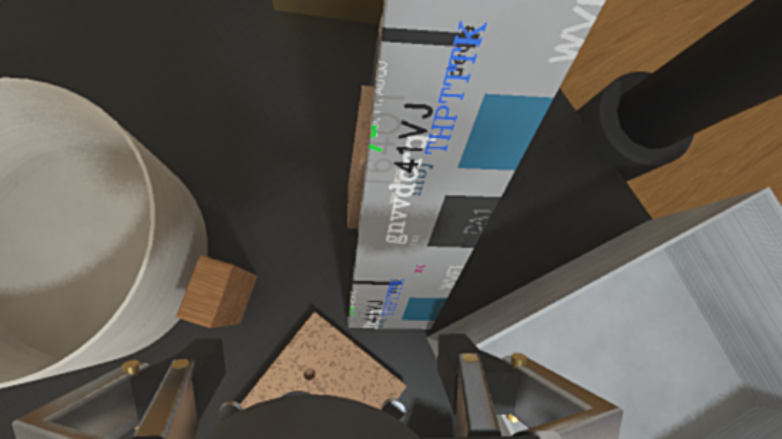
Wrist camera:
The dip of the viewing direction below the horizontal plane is 74 degrees.
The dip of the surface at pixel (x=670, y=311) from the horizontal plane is 0 degrees.
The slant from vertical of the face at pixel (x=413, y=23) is 26 degrees.
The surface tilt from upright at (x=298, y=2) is 0 degrees.
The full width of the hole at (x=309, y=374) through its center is 0.9 centimeters.
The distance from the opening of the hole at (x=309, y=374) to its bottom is 0.8 centimeters.
